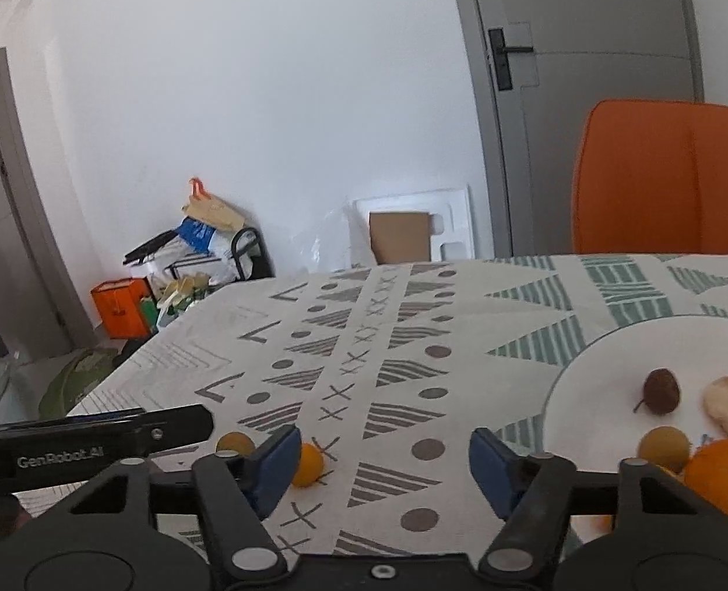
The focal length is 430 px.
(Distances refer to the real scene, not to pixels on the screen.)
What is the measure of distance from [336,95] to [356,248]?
2.003ft

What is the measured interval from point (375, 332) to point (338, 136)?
1437 mm

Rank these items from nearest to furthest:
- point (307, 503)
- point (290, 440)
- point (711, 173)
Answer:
point (290, 440)
point (307, 503)
point (711, 173)

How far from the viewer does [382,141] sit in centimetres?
159.7

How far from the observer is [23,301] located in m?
2.234

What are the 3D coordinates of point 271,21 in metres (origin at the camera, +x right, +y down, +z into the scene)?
(-0.381, -1.107, 1.474)

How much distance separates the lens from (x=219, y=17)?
1505 mm

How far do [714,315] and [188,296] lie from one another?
1.844m

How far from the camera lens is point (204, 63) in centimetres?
162.2

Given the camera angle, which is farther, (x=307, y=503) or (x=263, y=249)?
(x=263, y=249)

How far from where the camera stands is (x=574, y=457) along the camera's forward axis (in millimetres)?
172

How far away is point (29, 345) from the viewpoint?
7.798 ft

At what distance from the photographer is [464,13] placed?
127.8 cm

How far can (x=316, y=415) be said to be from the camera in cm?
27.2

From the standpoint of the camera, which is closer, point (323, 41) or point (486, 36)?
point (486, 36)

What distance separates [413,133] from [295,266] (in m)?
0.790

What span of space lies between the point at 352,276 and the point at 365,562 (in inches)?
17.07

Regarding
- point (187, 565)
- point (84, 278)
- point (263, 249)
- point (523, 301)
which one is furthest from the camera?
point (84, 278)

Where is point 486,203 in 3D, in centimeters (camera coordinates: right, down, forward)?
(46.1, -35.4, 158.3)

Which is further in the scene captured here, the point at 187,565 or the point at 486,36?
the point at 486,36

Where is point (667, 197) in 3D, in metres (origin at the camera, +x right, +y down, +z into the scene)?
(0.467, -0.165, 0.545)

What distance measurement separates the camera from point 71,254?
7.232ft

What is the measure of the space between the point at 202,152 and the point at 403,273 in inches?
66.57
